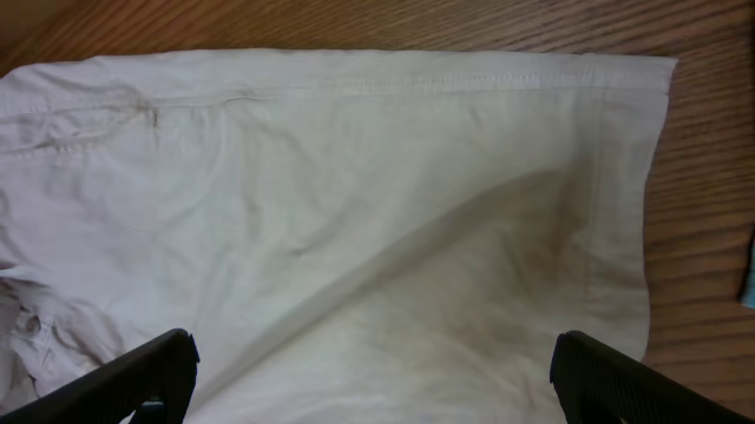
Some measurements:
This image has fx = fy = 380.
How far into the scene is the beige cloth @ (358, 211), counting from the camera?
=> 241 millimeters.
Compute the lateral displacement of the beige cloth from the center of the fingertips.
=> Left: 11 millimeters.
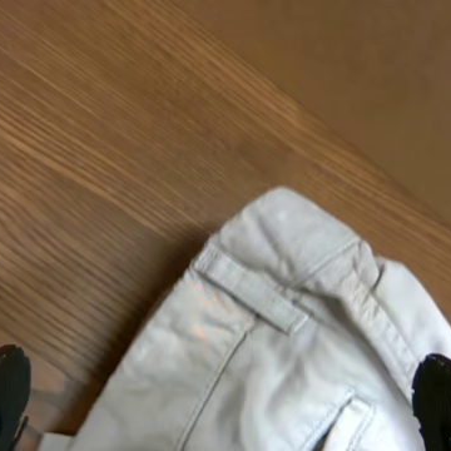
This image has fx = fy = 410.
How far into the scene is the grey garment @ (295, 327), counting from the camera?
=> 178 millimeters.
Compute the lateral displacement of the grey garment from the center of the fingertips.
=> Right: 31 millimeters.
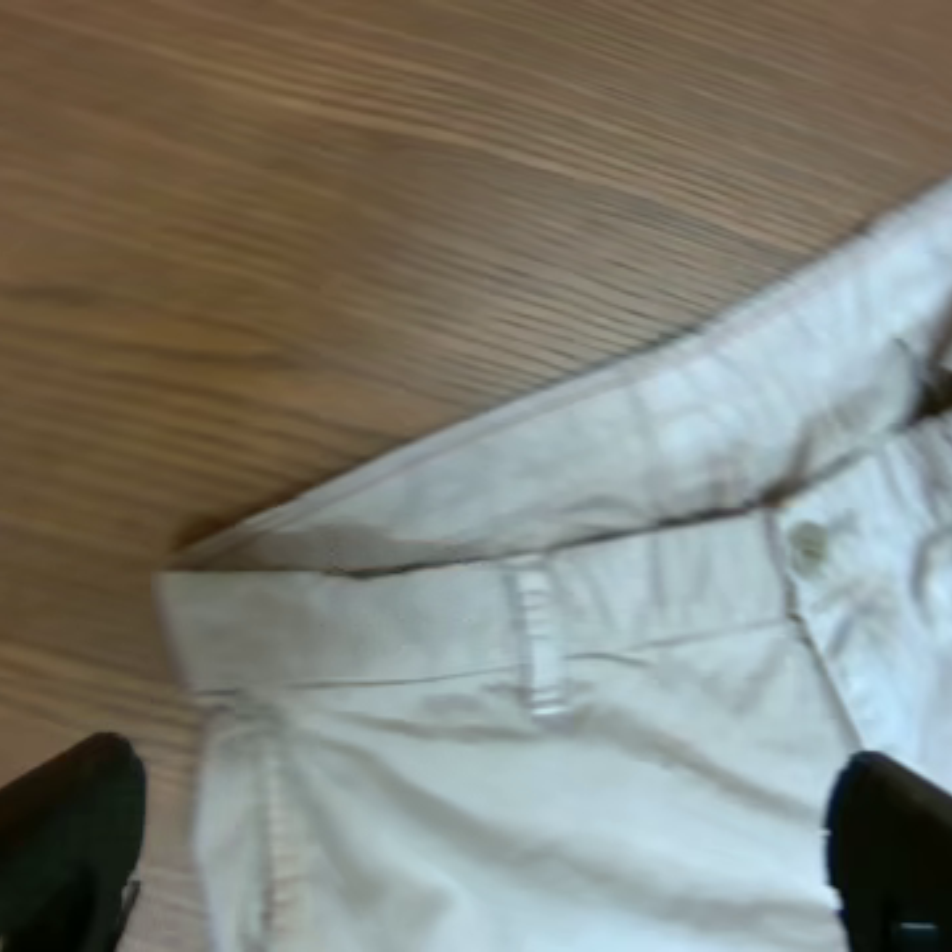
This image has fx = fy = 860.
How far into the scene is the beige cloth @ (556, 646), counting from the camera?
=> 311 millimeters.
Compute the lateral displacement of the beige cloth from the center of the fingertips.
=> Right: 23 millimeters.
